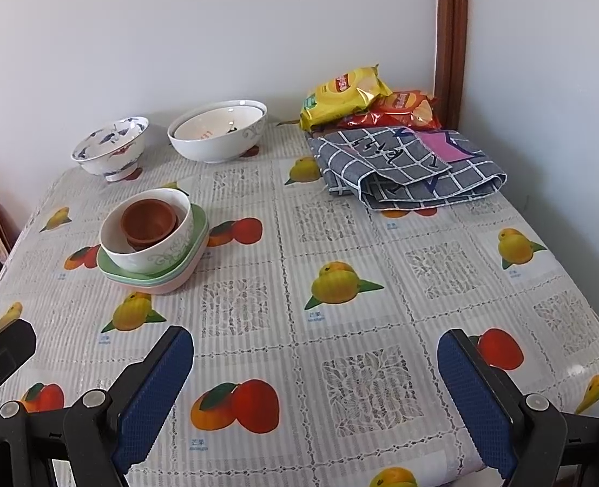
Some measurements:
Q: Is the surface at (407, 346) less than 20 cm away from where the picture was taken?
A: nope
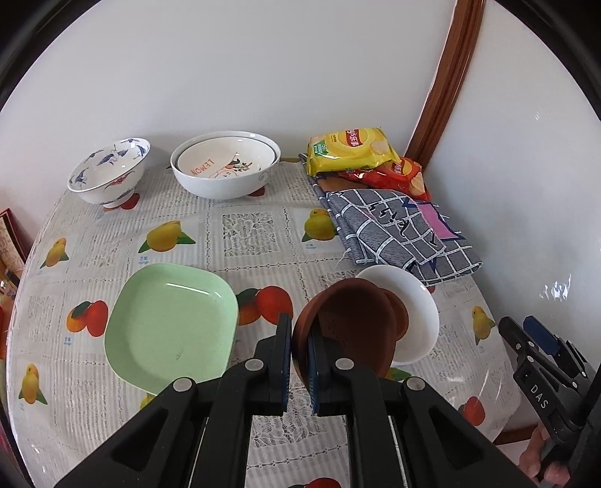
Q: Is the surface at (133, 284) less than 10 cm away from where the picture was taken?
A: nope
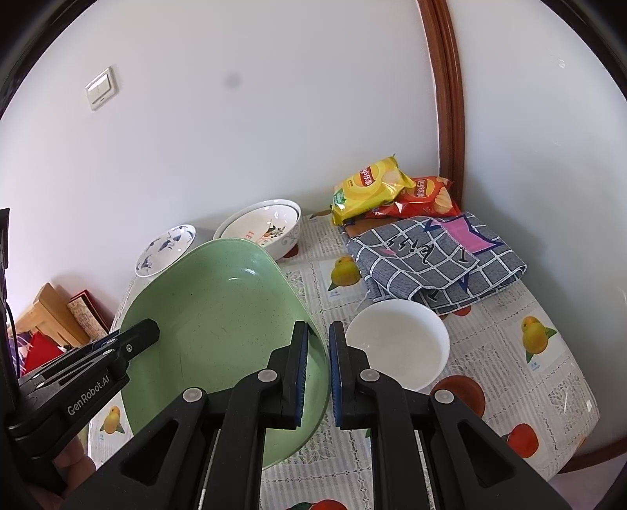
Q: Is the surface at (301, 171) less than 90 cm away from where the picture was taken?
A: yep
